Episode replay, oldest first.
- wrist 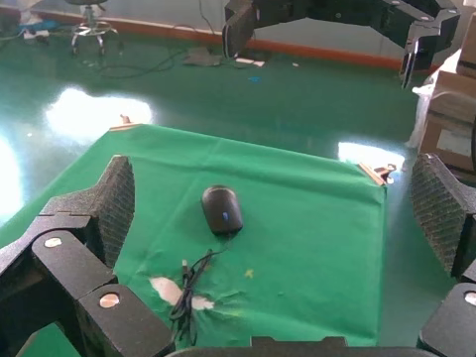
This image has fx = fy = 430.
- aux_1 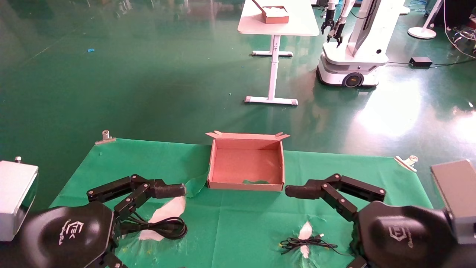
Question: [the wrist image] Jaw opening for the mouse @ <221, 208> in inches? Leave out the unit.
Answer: 2.4

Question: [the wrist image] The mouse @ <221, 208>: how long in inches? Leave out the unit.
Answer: 3.5

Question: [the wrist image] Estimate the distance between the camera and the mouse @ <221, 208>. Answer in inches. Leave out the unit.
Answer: 27.3

